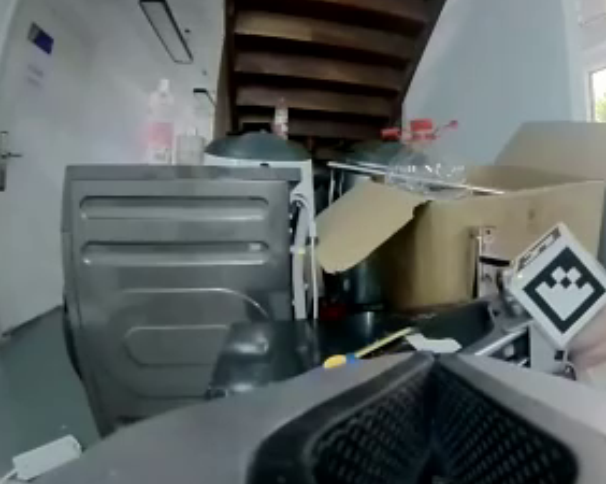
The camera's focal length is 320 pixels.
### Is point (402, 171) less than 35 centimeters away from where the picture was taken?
No

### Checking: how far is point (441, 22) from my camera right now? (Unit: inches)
70.5 inches

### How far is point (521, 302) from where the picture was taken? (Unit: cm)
20.9 centimeters

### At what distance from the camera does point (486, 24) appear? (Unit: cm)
130.3 centimeters

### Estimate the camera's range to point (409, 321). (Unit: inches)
22.8 inches

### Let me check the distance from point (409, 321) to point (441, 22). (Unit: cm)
218.0 centimeters

